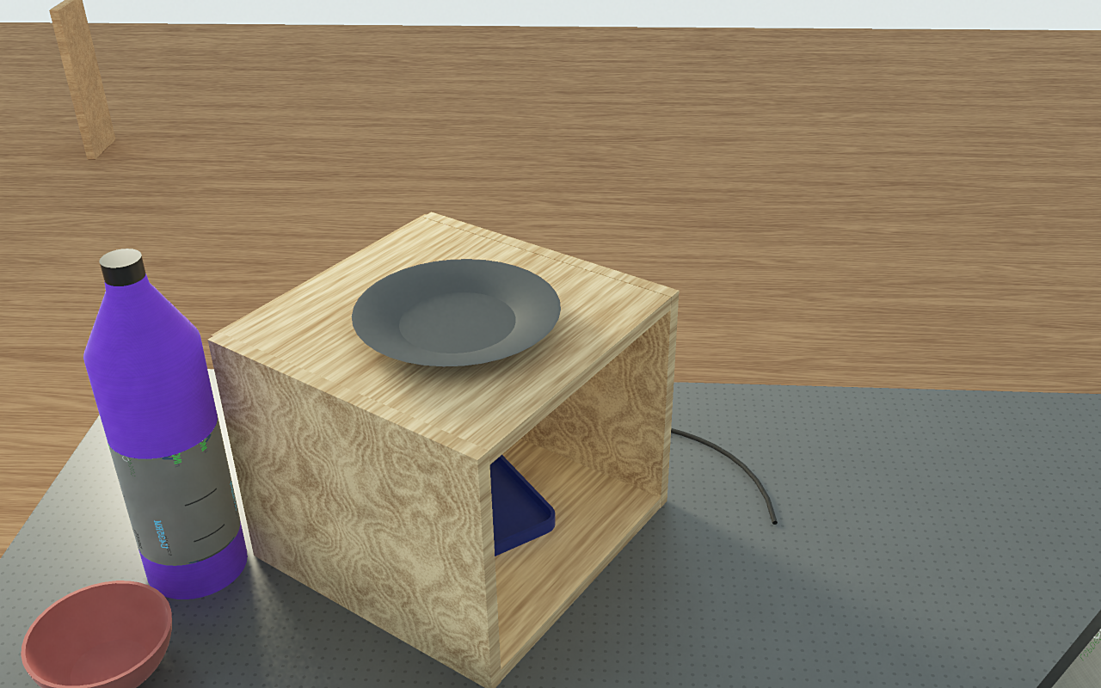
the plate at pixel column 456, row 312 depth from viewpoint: 35.6 in
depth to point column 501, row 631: 35.8 in
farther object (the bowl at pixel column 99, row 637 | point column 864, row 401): point column 864, row 401
